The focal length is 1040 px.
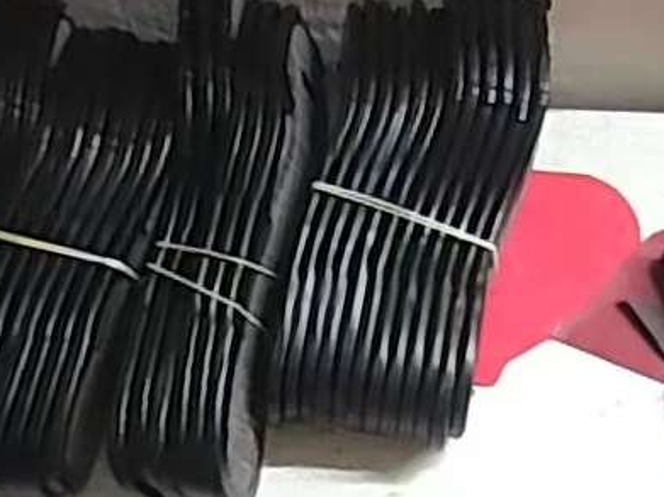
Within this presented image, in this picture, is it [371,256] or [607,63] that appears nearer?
[371,256]

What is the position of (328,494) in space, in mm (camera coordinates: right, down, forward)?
(0, 117, 506)

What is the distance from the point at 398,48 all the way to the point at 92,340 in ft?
0.682

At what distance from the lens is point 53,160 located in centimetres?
51.7

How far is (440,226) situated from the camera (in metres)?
0.508

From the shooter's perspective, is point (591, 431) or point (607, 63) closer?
point (591, 431)

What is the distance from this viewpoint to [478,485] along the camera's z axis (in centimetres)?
49.8

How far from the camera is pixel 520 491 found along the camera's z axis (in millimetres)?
495

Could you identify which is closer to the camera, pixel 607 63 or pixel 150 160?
pixel 150 160

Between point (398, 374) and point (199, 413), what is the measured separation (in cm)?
8.9

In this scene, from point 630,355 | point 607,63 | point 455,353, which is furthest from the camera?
point 607,63

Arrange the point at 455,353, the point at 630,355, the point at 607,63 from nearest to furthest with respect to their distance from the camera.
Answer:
the point at 455,353 → the point at 630,355 → the point at 607,63

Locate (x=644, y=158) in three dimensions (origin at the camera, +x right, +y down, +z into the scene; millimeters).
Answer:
(185, -53, 598)

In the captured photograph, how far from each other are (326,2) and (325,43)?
0.026 metres

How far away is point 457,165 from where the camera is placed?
51.2cm

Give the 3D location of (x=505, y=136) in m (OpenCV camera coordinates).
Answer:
(0.087, -0.056, 0.512)

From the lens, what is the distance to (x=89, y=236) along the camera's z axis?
50.5cm

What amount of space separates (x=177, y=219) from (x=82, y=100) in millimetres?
78

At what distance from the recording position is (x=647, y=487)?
0.493m

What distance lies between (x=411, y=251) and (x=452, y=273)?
22 mm

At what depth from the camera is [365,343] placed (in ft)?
1.587

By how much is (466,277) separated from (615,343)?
0.096 meters

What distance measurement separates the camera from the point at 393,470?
0.508m
